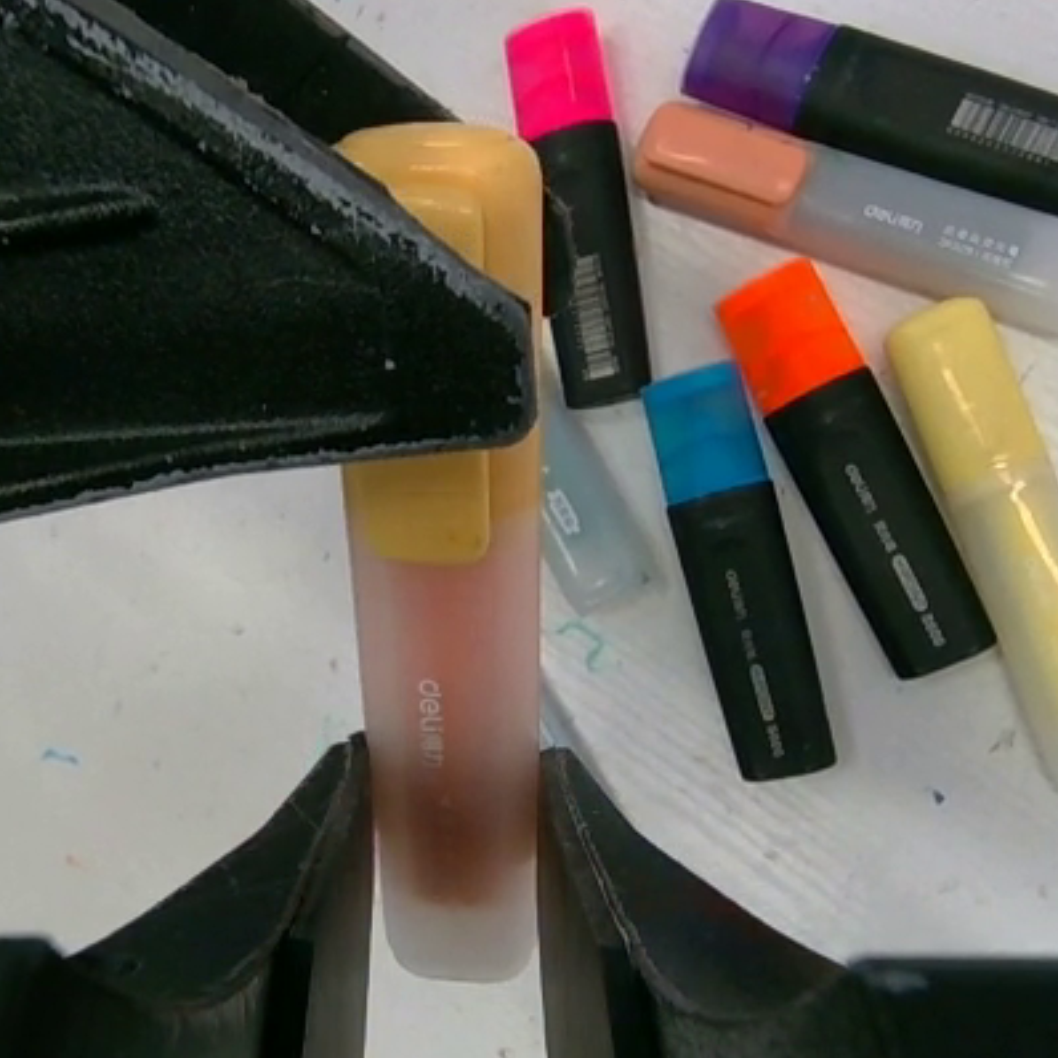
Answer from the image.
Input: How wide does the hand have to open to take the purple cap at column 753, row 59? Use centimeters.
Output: 3.1
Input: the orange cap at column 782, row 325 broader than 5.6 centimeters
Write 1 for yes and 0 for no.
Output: 0
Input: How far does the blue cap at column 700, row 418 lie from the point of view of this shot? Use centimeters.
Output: 26.3
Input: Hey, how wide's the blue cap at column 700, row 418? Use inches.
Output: 1.0
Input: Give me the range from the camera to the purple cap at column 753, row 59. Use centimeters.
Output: 25.7
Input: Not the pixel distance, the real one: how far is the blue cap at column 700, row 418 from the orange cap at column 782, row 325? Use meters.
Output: 0.029
